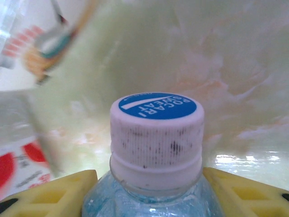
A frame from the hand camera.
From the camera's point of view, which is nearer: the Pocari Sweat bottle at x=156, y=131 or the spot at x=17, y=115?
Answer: Pocari Sweat bottle at x=156, y=131
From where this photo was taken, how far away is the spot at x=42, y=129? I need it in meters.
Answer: 0.163
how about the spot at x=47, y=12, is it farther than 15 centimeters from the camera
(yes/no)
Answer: no
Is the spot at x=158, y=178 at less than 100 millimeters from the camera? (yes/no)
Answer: yes
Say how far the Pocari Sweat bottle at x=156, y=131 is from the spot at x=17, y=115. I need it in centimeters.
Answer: 16.8
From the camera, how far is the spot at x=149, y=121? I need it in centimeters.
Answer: 6.3
